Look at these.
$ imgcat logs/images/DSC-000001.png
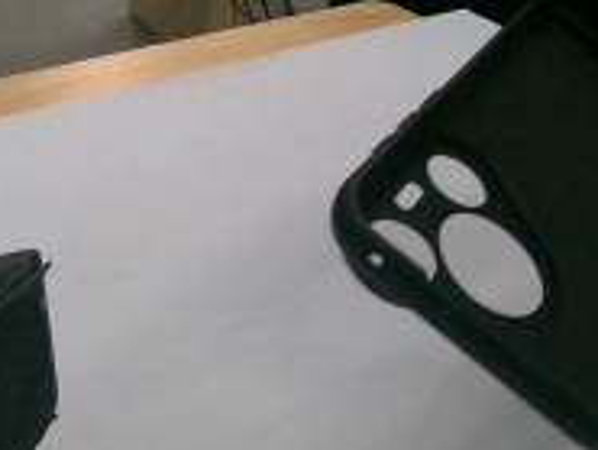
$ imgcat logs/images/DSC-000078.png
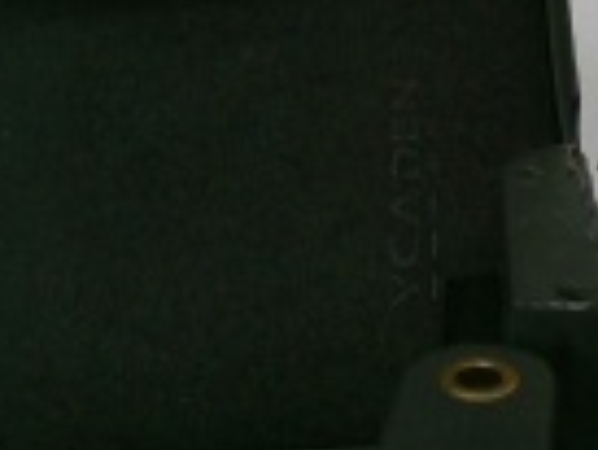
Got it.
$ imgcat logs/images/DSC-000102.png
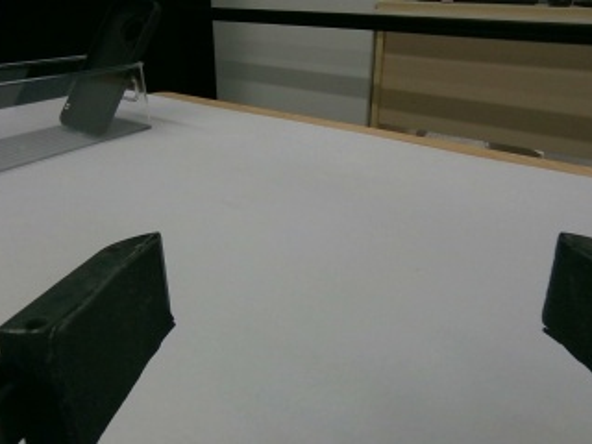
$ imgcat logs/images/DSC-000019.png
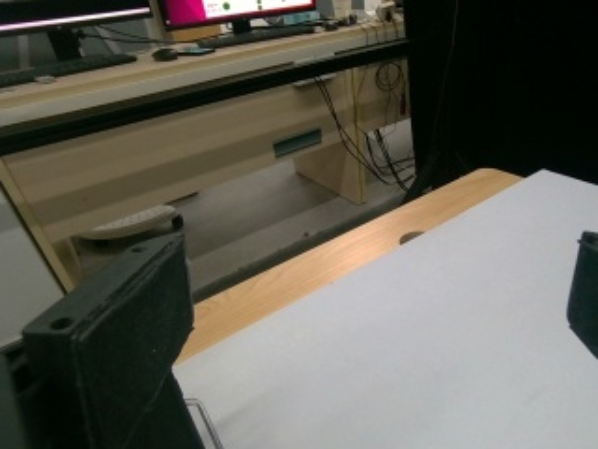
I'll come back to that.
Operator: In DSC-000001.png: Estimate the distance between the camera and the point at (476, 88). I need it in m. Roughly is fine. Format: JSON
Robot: {"result_m": 0.20}
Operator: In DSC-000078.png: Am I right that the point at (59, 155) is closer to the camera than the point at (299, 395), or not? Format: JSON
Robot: {"result": false}
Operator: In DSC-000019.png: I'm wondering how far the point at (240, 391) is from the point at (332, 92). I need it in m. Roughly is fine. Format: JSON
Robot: {"result_m": 1.36}
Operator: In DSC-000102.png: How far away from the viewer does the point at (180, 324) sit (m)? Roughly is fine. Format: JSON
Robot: {"result_m": 0.20}
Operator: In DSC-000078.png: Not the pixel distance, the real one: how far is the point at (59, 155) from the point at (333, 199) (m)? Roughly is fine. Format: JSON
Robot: {"result_m": 0.04}
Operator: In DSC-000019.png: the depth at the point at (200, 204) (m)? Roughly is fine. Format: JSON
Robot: {"result_m": 2.08}
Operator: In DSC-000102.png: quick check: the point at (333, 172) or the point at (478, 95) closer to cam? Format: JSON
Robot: {"result": "point at (333, 172)"}
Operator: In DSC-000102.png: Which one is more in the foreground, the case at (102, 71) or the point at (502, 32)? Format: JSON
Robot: {"result": "case at (102, 71)"}
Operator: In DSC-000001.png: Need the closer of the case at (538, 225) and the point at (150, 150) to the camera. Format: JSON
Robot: {"result": "case at (538, 225)"}
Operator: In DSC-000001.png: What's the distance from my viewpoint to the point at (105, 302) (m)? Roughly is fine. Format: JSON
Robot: {"result_m": 0.30}
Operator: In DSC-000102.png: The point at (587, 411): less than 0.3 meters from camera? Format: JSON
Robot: {"result": true}
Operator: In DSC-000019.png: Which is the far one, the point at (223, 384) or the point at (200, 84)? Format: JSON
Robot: {"result": "point at (200, 84)"}
